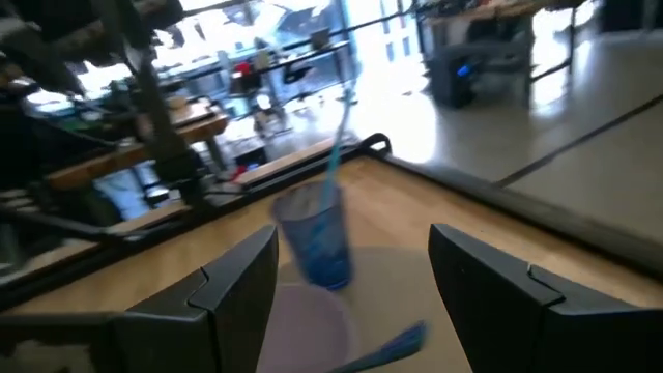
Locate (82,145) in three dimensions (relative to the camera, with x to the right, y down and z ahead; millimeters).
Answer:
(-1190, -180, 1600)

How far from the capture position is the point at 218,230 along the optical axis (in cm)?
62.0

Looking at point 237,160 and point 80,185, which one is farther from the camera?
point 237,160

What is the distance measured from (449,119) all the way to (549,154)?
113.7 cm

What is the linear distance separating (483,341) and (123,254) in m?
0.681

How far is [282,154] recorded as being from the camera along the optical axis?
3.392 m

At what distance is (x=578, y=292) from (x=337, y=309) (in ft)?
0.783

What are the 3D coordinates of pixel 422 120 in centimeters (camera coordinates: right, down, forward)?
(91.4, -61.9, 333.5)

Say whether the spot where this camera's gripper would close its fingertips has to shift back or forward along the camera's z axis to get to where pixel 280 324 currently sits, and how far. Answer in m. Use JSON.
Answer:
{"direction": "forward", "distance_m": 0.212}

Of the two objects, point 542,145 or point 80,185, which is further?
point 542,145

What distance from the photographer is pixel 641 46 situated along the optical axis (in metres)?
3.646

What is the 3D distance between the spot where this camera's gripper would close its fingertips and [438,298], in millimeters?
287

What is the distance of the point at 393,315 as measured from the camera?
35.3 centimetres

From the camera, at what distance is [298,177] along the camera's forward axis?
716 millimetres

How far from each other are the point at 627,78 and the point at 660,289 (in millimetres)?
3682

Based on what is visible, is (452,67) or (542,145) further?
(452,67)

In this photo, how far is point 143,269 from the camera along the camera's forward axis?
22.05 inches

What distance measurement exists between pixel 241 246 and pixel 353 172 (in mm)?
611

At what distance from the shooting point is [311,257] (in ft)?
1.247

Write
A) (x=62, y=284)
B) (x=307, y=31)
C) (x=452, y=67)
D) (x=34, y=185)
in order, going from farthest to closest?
(x=307, y=31), (x=452, y=67), (x=34, y=185), (x=62, y=284)

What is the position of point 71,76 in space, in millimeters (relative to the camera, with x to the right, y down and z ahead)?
(-218, -90, 281)

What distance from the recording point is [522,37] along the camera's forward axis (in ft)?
9.362

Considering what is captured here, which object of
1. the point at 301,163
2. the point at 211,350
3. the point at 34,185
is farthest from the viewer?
the point at 34,185

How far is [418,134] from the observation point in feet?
9.964

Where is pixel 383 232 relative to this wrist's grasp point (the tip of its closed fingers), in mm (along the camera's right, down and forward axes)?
(67, 53, 376)

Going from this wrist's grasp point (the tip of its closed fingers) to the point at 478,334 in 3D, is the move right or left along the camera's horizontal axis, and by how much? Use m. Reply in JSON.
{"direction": "right", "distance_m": 0.025}

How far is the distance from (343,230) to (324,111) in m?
4.241
